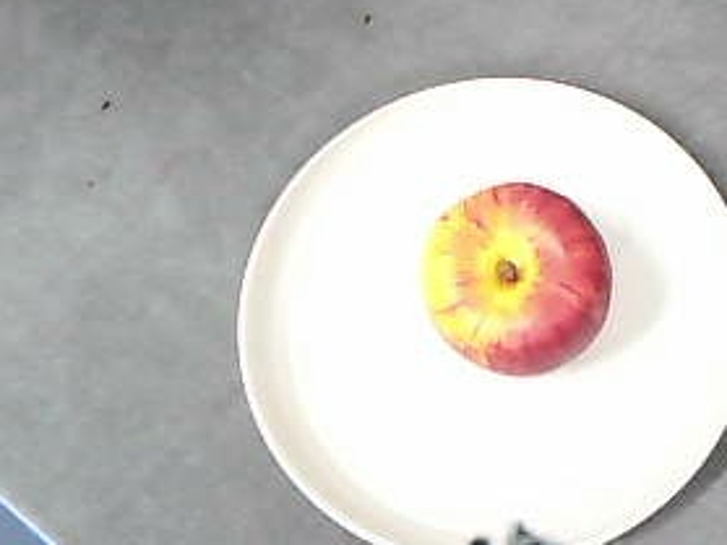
what depth is the plate at
(Unit: inches)
17.9 inches
In the real world, how wide is the apple, in inches?
2.7 inches
how far away is the apple from the camera in this shot
(Unit: inches)
16.6 inches
